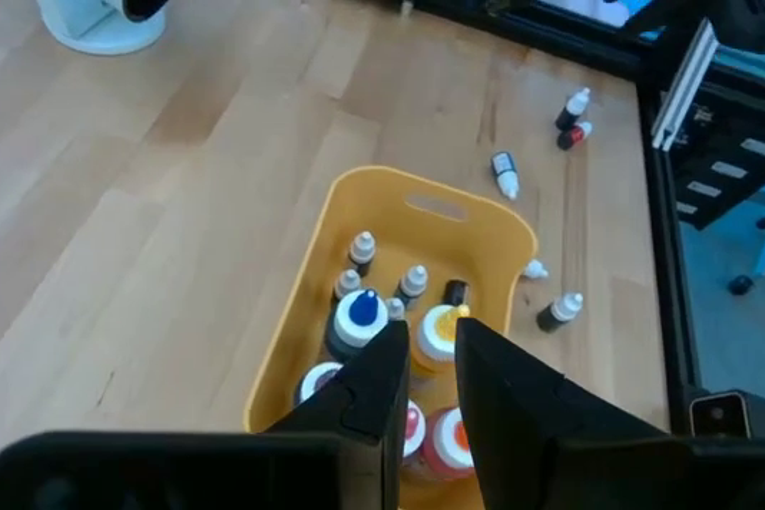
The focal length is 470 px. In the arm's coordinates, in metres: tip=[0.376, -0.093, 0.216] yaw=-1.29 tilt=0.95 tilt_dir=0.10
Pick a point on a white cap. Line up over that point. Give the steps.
White cap: pixel (449, 436)
Where the gripper would land: (314, 477)
Offset right in the picture ≈ 0.053 m
Offset up in the picture ≈ 0.007 m
Picture right, in the arm's axes = (cos(yaw), sin(yaw)) = (cos(-1.29), sin(-1.29)) = (0.277, -0.961)
Picture up, in the arm's axes = (-sin(yaw), cos(yaw)) = (0.961, 0.277)
Move = offset right * picture right + offset up * picture up = 0.053 * (0.277, -0.961) + 0.007 * (0.961, 0.277) = (0.021, -0.049) m
New position = tip + move = (0.376, -0.093) + (0.021, -0.049) = (0.397, -0.142) m
Length of the move = sqrt(0.021^2 + (-0.049)^2) = 0.053 m
Lined up before the move (within 0.02 m)? 0.053 >= 0.02, so no
